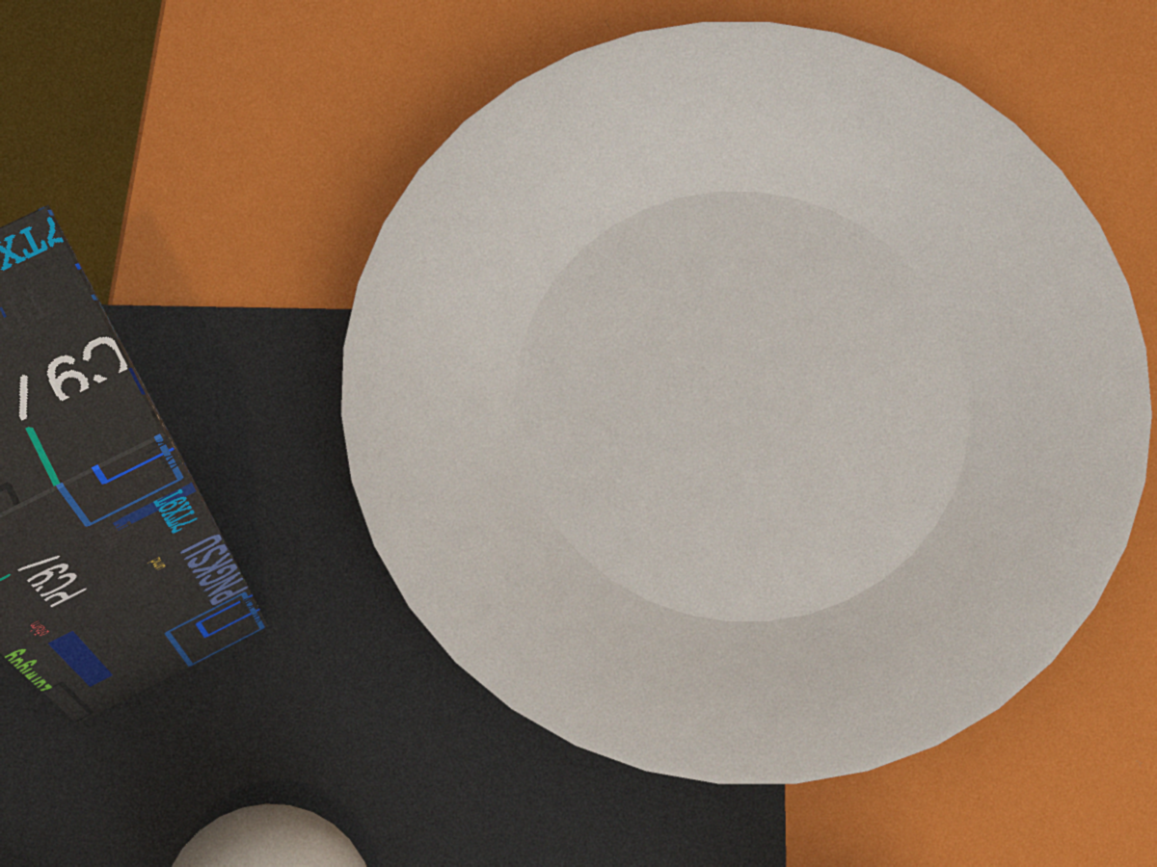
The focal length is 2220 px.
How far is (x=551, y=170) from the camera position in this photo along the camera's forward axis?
759 mm

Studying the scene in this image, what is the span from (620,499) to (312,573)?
104 millimetres

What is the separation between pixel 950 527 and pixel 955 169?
125mm

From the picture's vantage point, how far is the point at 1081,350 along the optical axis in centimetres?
73.6

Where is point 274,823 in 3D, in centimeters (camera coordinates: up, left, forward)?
(-11.4, 8.9, 64.7)

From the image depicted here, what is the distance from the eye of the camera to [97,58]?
163.0cm

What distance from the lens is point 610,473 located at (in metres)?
0.733

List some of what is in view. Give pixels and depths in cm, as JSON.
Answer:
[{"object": "plate", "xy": [746, 403], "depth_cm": 74.2}]

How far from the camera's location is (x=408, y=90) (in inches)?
30.81

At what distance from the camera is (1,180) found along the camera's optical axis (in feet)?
5.245

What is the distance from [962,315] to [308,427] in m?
0.224

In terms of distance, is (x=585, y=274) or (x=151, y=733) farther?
(x=585, y=274)

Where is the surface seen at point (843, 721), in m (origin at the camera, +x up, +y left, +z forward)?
(-0.090, -0.083, 0.695)

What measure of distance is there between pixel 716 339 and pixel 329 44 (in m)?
0.177

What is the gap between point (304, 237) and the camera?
0.765m

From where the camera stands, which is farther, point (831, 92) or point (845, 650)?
point (831, 92)

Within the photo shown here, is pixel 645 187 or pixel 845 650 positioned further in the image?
pixel 645 187

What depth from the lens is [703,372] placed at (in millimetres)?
745
